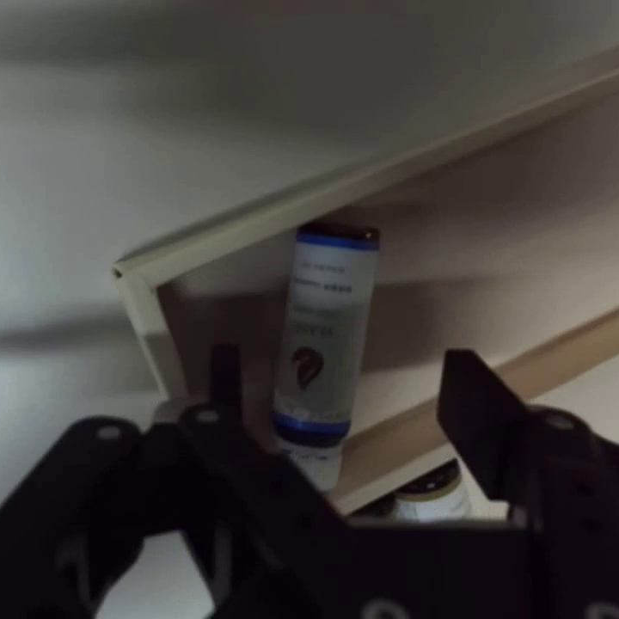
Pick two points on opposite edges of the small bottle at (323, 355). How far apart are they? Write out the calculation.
Physical size ≈ 2.3 cm
Opposite edges: (280, 349), (360, 361)
Apparent size = √((360 − 280)² + (361 − 349)²) = 81 px
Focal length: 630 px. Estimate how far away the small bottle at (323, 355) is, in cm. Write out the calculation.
Depth = focal length × physical size / apparent size = 630 × 2.3 / 81 = 17.9 cm
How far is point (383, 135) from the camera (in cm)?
19.9
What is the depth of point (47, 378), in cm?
18.1
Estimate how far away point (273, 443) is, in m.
0.200
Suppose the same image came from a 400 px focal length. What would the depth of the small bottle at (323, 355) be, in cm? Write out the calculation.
Depth = focal length × physical size / apparent size = 400 × 2.3 / 81 = 11.4 cm
